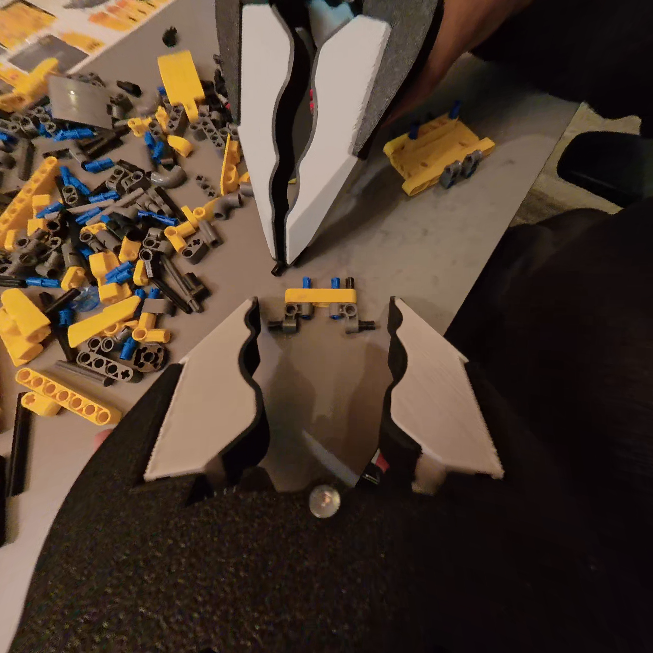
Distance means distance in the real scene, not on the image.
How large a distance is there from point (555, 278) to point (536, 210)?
1.124 meters

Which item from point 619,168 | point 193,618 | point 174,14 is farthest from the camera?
point 619,168

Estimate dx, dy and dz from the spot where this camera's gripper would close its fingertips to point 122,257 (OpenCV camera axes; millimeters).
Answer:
(-116, -25, 4)

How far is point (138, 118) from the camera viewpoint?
0.190 m

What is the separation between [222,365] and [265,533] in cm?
5.3

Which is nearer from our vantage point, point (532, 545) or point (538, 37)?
point (532, 545)

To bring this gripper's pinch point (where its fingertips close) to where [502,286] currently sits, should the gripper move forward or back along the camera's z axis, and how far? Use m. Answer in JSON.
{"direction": "forward", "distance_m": 0.117}

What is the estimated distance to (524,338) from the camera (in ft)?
0.669

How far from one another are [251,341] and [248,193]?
0.391ft

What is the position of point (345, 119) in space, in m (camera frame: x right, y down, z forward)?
(0.008, -0.084, 0.112)

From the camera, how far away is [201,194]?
179 millimetres

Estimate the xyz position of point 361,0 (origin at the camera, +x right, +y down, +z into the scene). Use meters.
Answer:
(0.013, -0.118, 0.099)

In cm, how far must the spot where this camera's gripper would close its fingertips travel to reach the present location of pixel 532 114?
21.0

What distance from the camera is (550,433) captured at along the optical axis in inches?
6.25

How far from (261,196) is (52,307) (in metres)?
0.126

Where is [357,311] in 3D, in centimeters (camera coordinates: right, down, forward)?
(1.7, -0.8, 14.9)

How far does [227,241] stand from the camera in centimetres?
16.9

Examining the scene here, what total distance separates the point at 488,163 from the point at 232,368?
0.694 ft

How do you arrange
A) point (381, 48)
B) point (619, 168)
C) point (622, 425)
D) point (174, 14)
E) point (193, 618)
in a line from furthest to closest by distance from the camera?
point (619, 168) → point (174, 14) → point (622, 425) → point (381, 48) → point (193, 618)

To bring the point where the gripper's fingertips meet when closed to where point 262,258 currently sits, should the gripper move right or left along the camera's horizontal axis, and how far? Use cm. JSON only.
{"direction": "left", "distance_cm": 3.9}

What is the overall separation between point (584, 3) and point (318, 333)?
25.6cm

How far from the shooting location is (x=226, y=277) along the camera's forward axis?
162 mm

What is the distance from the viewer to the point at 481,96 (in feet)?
0.675

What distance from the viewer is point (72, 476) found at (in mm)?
130

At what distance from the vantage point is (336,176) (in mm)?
122

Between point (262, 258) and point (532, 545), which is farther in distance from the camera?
point (262, 258)
